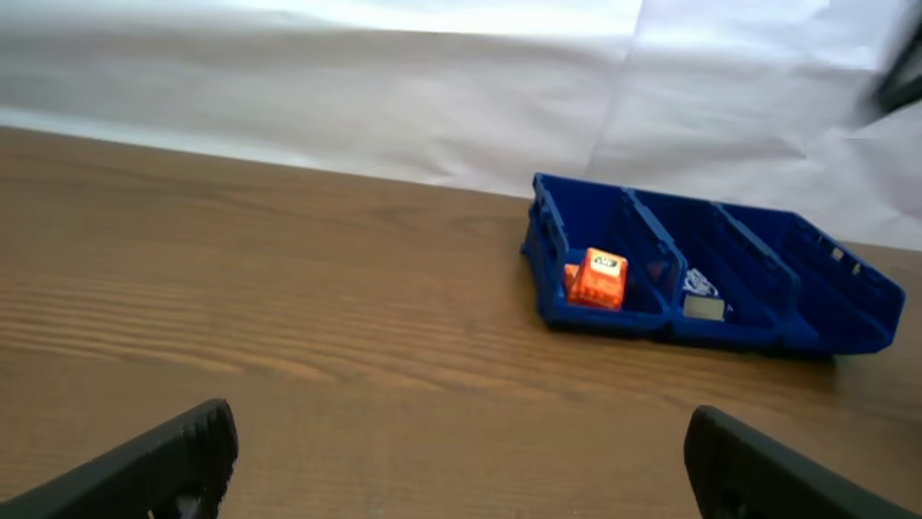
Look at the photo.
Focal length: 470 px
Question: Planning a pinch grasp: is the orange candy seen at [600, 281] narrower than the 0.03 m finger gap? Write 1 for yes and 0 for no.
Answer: 0

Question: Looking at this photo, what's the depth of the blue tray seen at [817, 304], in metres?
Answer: 0.456 m.

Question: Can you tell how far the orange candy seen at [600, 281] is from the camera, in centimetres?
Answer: 39.0 cm.

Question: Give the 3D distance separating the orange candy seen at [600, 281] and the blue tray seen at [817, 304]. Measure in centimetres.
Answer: 24.7 cm.

